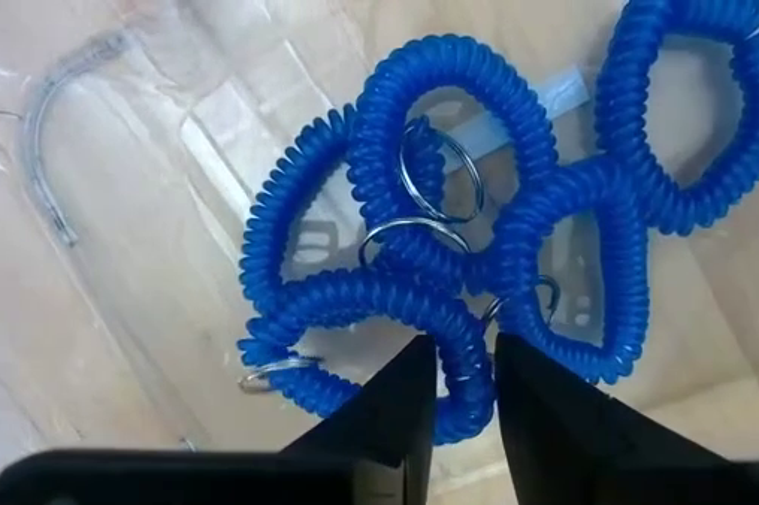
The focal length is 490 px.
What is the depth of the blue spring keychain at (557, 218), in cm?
11.3
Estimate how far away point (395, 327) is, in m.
0.130
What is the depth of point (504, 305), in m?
0.106
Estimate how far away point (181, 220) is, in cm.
13.0
